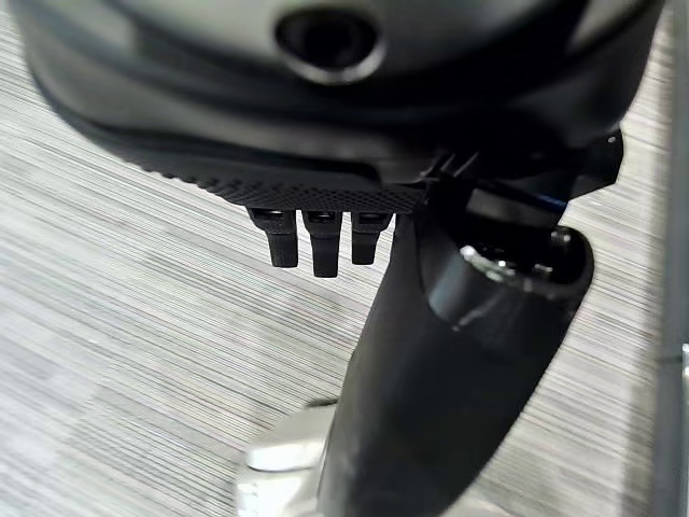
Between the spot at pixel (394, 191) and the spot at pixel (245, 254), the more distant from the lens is the spot at pixel (245, 254).
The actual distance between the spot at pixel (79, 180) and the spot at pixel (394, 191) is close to 836 mm.
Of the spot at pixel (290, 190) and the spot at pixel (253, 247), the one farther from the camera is the spot at pixel (253, 247).
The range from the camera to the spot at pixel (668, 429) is 595 mm.
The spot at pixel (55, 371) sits 552 mm from the camera.
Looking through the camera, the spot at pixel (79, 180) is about 663 mm away.
